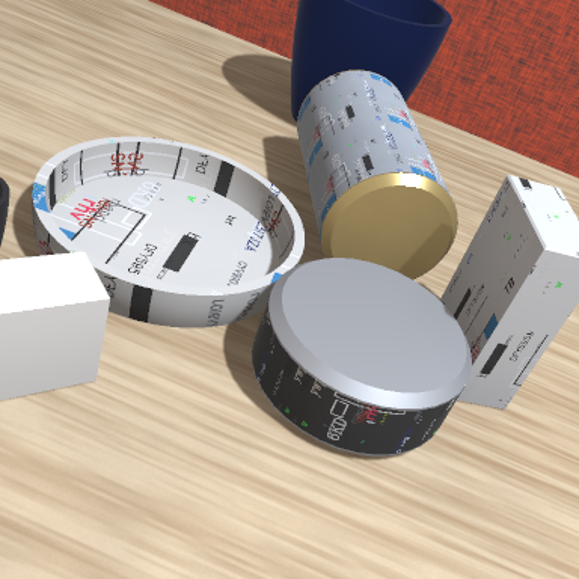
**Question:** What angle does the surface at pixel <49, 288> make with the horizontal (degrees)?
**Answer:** 0

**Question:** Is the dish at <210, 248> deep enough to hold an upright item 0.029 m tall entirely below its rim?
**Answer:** no

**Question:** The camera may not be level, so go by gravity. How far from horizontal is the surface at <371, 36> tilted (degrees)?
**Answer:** 86

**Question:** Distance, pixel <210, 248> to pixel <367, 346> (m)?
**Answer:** 0.109

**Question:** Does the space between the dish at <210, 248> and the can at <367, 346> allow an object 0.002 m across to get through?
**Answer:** yes

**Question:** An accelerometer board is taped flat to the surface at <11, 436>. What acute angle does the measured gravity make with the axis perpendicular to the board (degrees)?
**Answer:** 0

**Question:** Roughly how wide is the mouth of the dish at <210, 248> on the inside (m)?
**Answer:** 0.113

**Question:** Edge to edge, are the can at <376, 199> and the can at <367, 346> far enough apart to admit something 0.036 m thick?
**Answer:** no

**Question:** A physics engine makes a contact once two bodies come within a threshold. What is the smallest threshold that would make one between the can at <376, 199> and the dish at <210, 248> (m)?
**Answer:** 0.007

